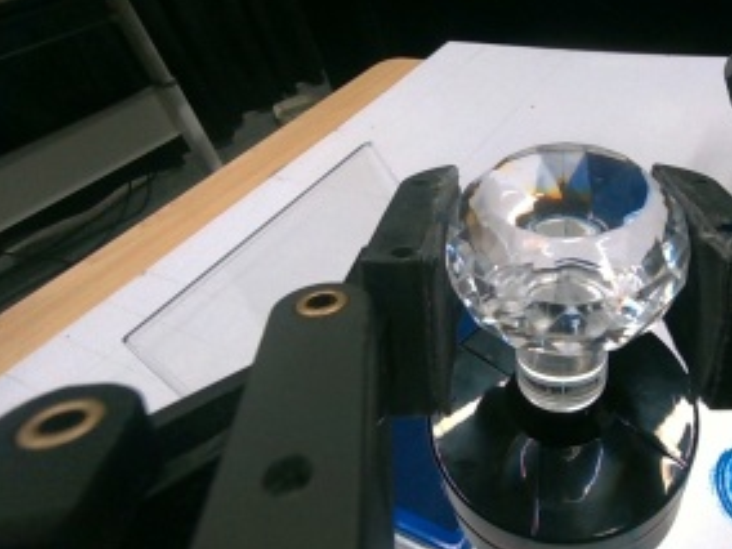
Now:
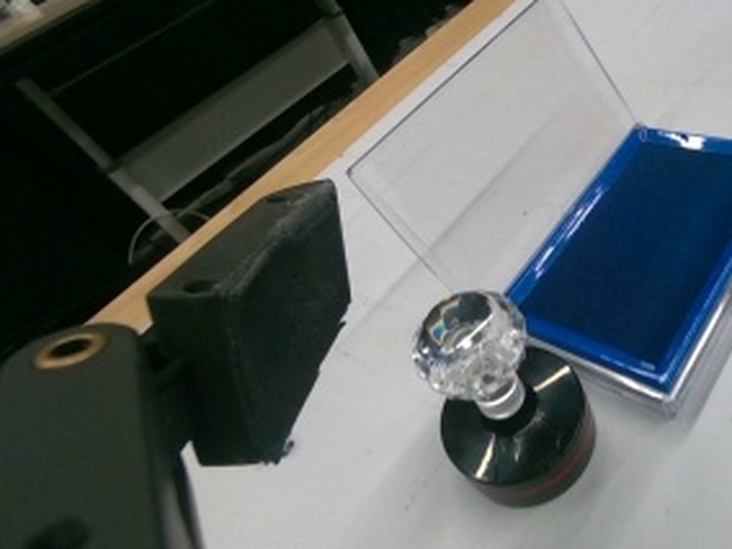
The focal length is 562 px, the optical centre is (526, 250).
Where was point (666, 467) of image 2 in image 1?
out of view
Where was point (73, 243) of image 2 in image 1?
out of view
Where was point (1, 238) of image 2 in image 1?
out of view
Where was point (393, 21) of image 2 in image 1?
[235, 94]
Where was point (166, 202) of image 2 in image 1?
out of view
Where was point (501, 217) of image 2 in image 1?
hidden
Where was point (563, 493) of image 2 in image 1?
out of view
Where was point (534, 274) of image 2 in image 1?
hidden
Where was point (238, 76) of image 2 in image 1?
[36, 139]
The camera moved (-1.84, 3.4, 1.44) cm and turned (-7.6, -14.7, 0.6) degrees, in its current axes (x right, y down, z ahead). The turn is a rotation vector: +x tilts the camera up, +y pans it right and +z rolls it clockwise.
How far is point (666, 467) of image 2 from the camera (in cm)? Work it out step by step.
Match in image 1: out of view, so can't triangulate
Estimated depth ≈ 18.8 cm
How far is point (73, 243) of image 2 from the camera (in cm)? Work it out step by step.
Match in image 1: out of view, so can't triangulate
Estimated depth ≈ 137.0 cm
